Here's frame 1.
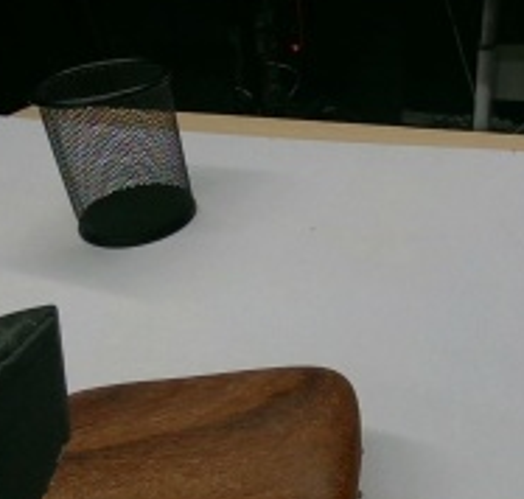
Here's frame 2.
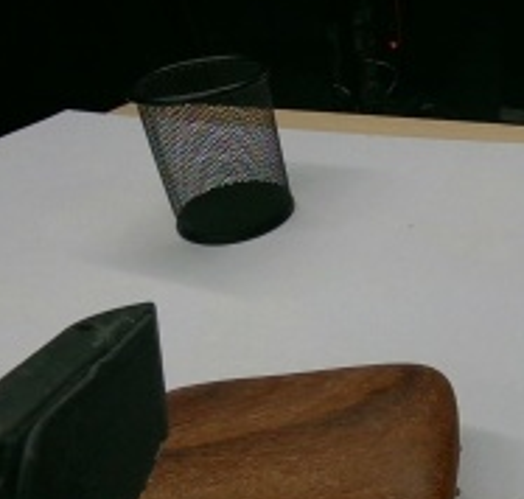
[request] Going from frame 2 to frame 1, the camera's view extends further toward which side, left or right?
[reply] right
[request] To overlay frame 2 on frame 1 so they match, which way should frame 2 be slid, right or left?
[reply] left
